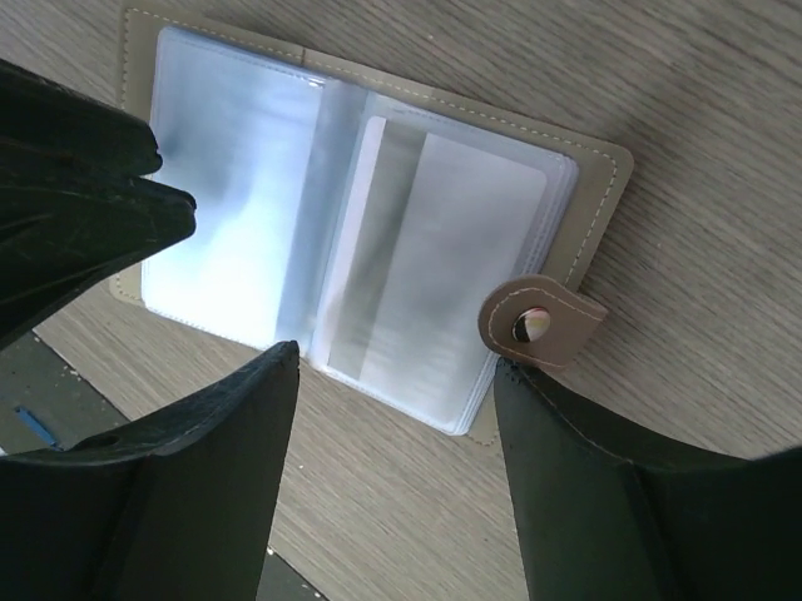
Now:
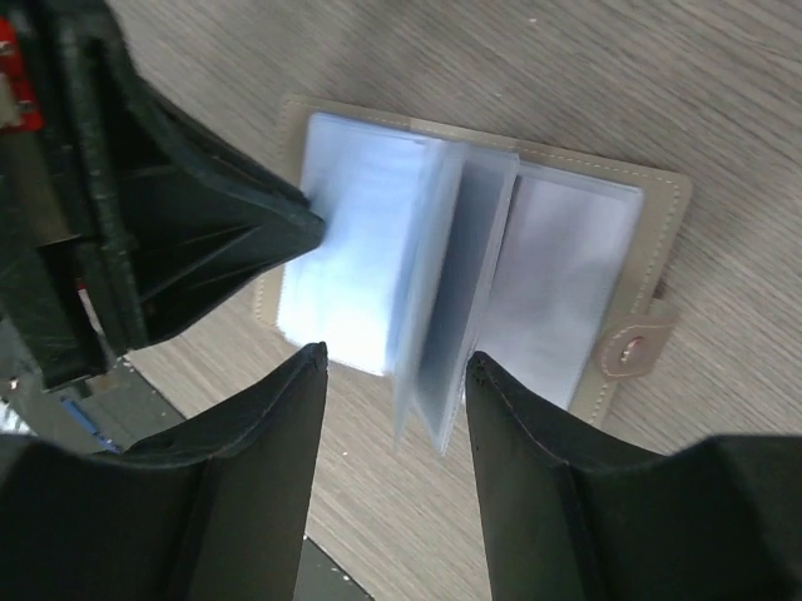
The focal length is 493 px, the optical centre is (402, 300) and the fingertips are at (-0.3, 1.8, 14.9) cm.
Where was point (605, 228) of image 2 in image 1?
[526, 204]
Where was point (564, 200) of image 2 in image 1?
[480, 167]
